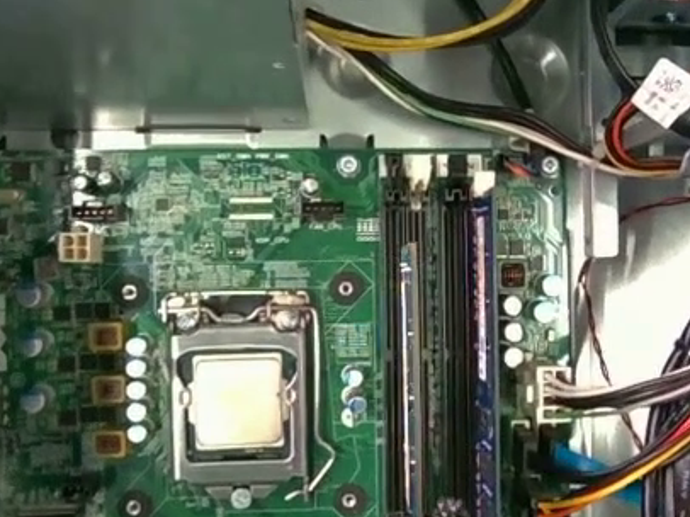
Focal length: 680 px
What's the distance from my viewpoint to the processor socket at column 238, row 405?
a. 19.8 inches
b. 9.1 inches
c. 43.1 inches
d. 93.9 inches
b. 9.1 inches
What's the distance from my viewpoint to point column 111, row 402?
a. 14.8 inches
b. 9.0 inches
b. 9.0 inches
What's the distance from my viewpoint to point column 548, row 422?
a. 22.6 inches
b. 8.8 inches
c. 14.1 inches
b. 8.8 inches
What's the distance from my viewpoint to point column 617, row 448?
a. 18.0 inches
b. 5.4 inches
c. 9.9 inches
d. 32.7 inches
c. 9.9 inches
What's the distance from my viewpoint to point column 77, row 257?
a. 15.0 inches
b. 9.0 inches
b. 9.0 inches
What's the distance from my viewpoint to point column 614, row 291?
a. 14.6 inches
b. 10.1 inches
b. 10.1 inches
